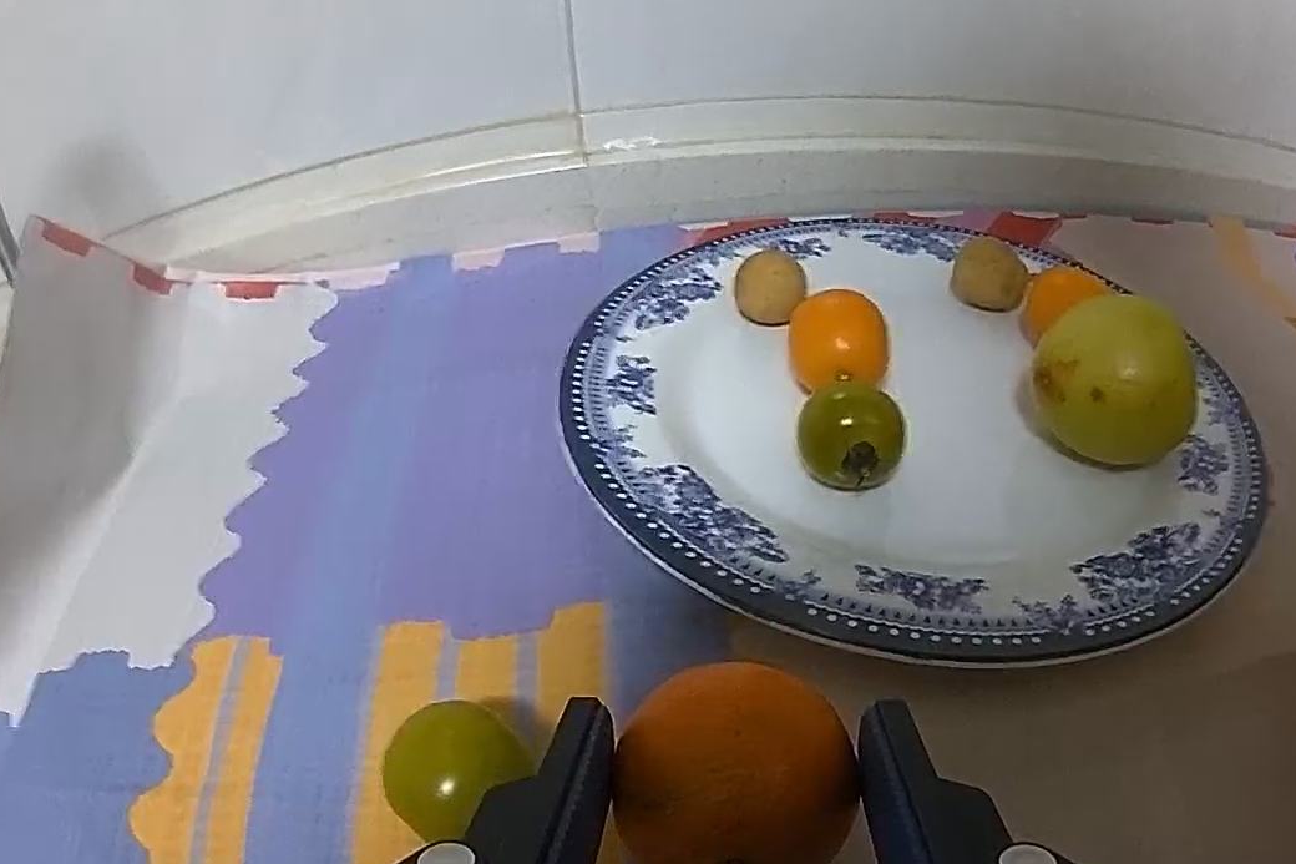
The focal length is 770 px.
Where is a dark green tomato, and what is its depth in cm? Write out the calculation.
Pixel: (851, 436)
Endpoints: (797, 424), (904, 449)
Size in the image = √((904 - 797)² + (449 - 424)²) = 110 px
Physical size ≈ 2.8 cm
Depth = focal length × physical size / size in the image = 770 × 2.8 / 110 = 19.6 cm
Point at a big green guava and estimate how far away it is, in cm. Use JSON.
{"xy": [1115, 380], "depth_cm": 18.1}
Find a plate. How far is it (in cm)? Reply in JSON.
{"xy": [1231, 539], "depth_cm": 17.1}
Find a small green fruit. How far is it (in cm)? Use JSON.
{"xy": [452, 767], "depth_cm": 12.5}
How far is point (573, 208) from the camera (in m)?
0.295
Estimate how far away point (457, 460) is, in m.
0.217
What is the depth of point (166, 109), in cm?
22.9
